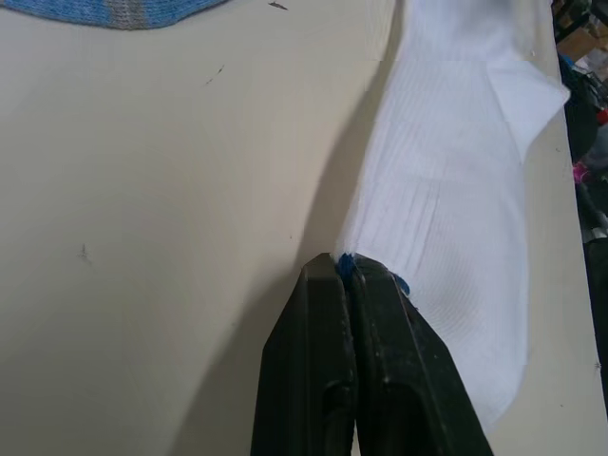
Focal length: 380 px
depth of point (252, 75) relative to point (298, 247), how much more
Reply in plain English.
Relative to the camera, point (252, 75) is deeper than point (298, 247) by 2.1 centimeters.
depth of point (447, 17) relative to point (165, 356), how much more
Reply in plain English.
Relative to the camera, point (447, 17) is deeper than point (165, 356) by 9.5 centimeters.
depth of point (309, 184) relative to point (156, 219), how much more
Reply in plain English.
Relative to the camera, point (309, 184) is deeper than point (156, 219) by 2.0 centimeters.
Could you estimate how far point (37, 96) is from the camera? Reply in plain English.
In this image, the depth of point (37, 96) is roughly 8.9 centimeters.
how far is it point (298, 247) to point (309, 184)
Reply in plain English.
The Euclidean distance from point (298, 247) to point (309, 184) measures 2.0 centimeters.
